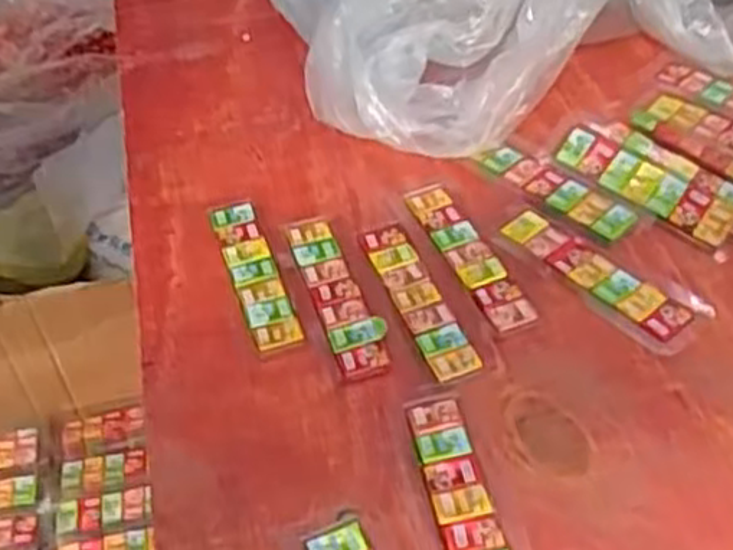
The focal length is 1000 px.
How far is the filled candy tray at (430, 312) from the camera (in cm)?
54.2
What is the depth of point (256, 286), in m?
0.555
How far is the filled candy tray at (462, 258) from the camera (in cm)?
56.1
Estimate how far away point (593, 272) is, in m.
0.541
